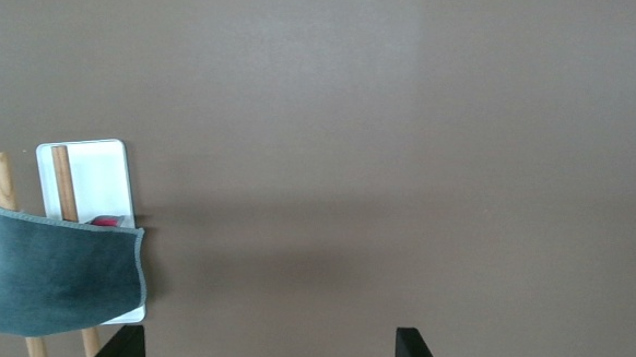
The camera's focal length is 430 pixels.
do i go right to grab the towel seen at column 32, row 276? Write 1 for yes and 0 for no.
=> 0
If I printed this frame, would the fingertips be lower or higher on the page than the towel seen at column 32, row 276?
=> lower
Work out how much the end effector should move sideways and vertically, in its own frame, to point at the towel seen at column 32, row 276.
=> left 247 millimetres; down 58 millimetres
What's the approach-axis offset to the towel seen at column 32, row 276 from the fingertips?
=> about 234 millimetres
